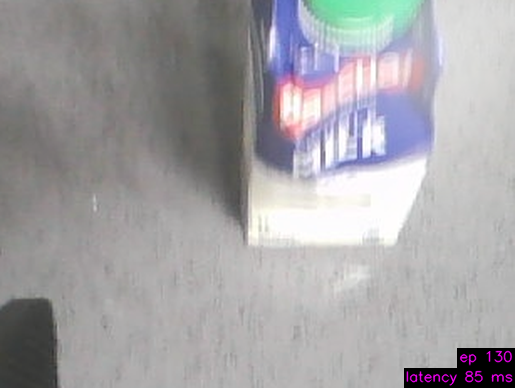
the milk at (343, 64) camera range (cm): 25.9
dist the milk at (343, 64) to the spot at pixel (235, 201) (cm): 17.7
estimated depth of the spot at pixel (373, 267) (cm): 41.5
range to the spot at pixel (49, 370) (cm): 11.2
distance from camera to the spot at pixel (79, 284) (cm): 41.3
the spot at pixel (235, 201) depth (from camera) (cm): 42.7
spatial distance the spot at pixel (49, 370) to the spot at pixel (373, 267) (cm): 31.5
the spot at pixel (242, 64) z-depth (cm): 45.5
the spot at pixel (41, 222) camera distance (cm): 42.4
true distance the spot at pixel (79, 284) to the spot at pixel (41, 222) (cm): 3.8
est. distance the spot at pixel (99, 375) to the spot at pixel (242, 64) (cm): 17.7
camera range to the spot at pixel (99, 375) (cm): 39.8
